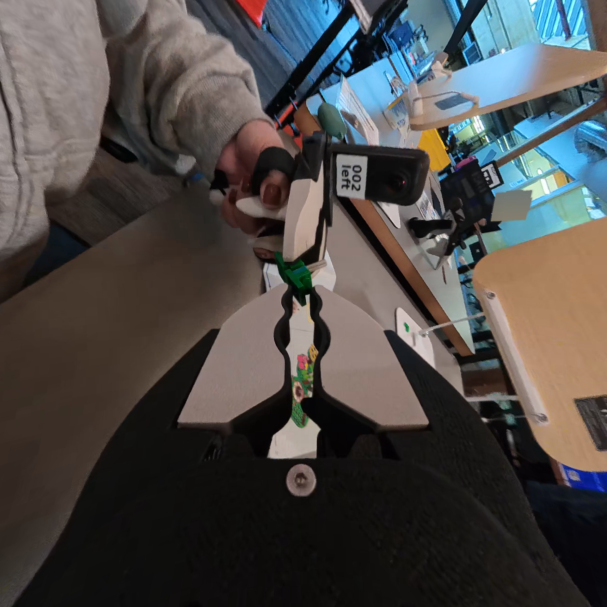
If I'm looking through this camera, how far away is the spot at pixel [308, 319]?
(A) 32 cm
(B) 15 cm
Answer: (A)
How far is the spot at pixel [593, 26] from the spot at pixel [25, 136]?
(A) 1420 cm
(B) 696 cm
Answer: (B)
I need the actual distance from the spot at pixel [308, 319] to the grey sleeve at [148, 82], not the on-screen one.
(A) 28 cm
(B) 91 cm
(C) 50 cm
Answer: (A)
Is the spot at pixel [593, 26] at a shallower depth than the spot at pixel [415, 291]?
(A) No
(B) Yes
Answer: (A)
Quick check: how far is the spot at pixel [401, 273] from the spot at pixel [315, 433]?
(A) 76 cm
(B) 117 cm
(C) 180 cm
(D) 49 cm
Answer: (D)
